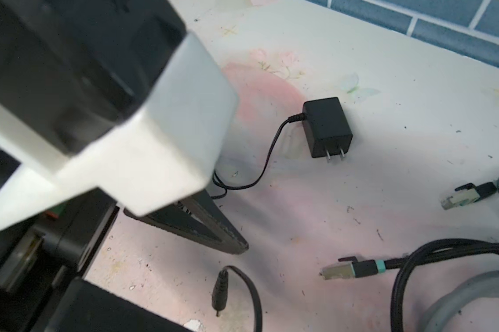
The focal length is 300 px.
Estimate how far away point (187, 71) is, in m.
0.06
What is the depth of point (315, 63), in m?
0.36
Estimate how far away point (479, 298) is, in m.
0.21
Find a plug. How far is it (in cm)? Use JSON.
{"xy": [326, 124], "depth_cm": 27.8}
